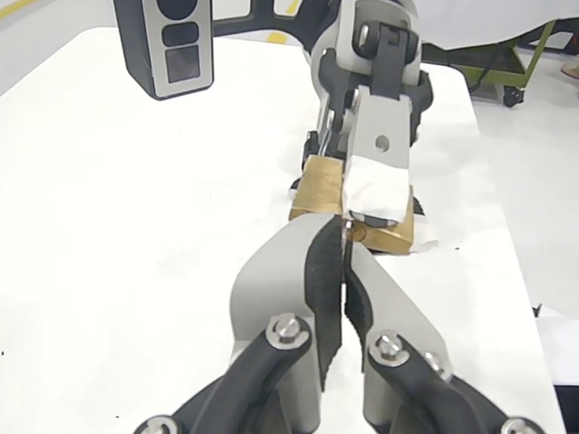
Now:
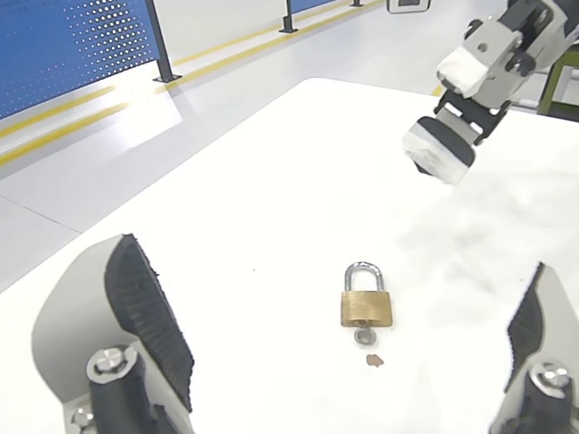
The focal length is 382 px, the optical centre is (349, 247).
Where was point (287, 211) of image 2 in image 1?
[51, 241]
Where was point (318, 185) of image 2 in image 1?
[98, 191]
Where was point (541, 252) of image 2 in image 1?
hidden
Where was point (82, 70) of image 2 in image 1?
out of view
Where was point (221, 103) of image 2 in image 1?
[14, 62]
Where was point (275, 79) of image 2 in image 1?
[82, 23]
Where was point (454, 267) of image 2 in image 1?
hidden
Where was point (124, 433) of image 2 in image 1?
on the gripper
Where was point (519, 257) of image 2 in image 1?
hidden
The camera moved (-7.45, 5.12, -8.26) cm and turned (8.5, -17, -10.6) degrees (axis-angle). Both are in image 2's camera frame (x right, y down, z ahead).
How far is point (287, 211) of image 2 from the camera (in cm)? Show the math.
Match in image 1: (51, 241)
Lens distortion: too large to triangulate
Depth by eye ≈ 45.0 cm
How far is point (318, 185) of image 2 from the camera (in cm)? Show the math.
Match in image 1: (98, 191)
Lens distortion: too large to triangulate
Depth by eye ≈ 49.1 cm
